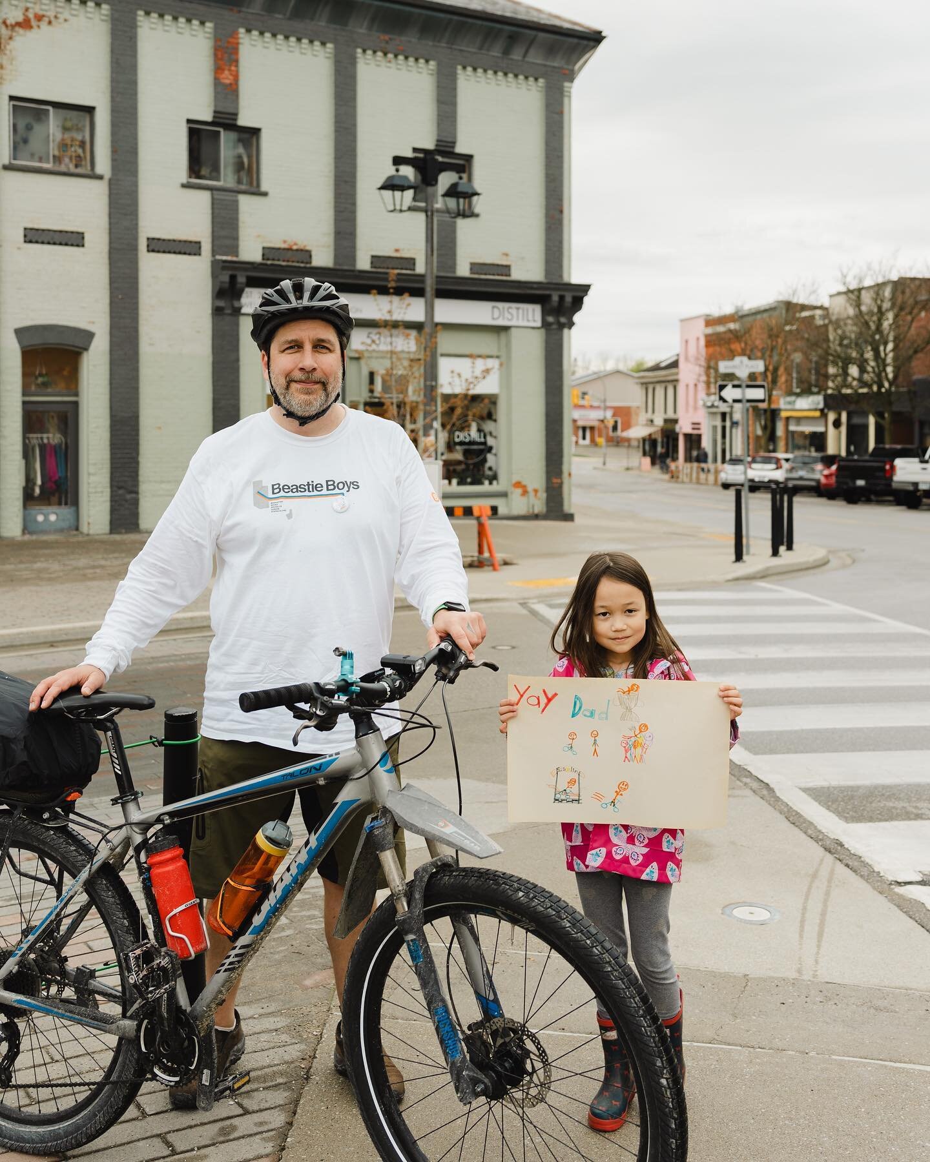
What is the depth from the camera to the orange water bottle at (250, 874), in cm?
309.6
